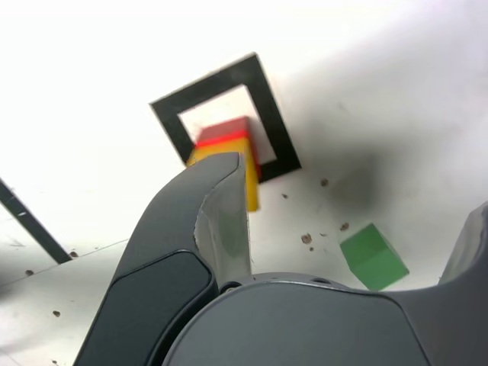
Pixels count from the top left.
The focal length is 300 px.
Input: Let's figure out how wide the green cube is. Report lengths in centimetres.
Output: 4.1
